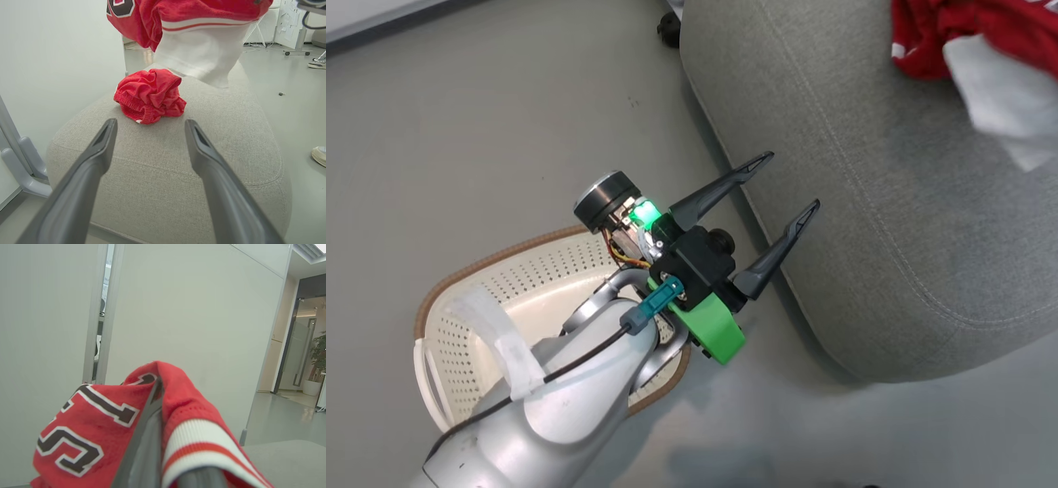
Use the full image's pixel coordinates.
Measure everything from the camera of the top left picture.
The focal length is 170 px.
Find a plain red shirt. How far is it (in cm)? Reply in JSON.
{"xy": [149, 99], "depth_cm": 36.7}
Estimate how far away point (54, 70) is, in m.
0.717
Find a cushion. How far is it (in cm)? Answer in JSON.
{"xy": [155, 146], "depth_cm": 33.6}
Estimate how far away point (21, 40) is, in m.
0.572
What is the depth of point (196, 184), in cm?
28.4
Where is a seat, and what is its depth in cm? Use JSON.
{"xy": [166, 175], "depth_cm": 30.2}
